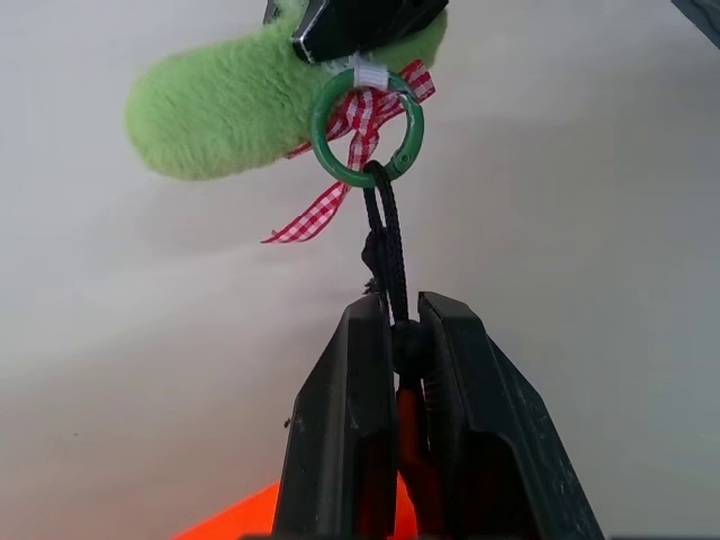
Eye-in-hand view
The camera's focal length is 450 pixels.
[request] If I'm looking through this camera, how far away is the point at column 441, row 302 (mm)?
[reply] 90 millimeters
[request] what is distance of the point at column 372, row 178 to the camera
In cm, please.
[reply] 10.8 centimeters
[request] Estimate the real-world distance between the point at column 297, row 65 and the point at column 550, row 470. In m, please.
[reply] 0.097 meters
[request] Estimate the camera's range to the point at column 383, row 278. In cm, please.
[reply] 9.9 centimeters
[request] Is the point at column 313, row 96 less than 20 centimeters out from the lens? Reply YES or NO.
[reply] YES
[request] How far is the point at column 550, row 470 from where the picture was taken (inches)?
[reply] 2.3 inches
